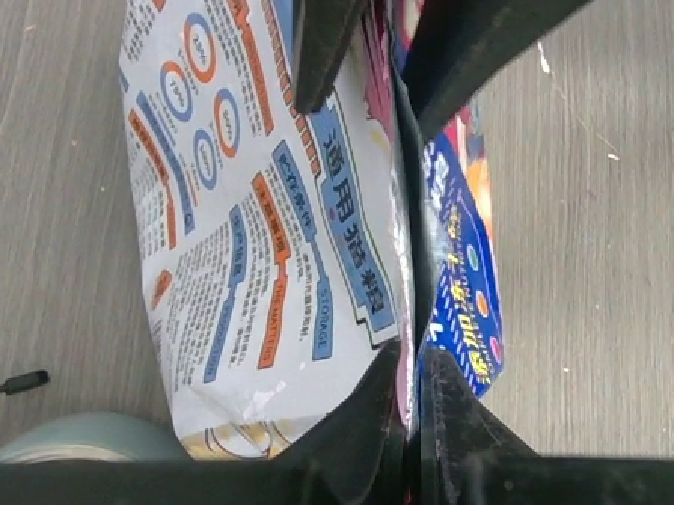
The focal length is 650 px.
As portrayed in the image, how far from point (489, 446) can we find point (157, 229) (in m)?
0.271

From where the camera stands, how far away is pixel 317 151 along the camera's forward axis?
18.1 cm

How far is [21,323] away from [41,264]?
0.121 ft

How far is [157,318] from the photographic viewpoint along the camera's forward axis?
305 mm

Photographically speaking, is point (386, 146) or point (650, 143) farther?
point (650, 143)

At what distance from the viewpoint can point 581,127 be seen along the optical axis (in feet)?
1.497

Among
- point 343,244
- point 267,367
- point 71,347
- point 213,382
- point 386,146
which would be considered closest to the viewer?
point 386,146

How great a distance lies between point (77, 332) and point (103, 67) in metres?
0.174

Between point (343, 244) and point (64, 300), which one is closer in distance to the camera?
point (343, 244)

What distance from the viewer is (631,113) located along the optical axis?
0.461m

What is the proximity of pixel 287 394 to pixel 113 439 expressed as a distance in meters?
0.200

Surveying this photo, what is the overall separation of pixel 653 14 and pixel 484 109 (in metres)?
0.165

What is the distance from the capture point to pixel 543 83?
18.25 inches

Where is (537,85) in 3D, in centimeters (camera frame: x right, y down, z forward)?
(14.6, -12.2, 46.3)

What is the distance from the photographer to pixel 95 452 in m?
0.347

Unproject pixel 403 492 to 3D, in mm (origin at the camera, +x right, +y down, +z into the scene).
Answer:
(10, 35, 94)

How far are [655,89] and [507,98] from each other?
117 mm

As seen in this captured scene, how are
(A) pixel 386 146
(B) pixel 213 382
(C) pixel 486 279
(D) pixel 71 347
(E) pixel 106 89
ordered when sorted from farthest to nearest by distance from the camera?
(E) pixel 106 89 → (D) pixel 71 347 → (C) pixel 486 279 → (B) pixel 213 382 → (A) pixel 386 146

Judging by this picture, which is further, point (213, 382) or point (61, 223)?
point (61, 223)

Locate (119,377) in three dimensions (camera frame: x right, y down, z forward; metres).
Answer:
(-0.127, 0.075, 0.405)

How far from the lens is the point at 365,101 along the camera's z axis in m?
0.143

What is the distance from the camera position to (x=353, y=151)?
0.513ft

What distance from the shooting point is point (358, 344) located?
0.175 metres
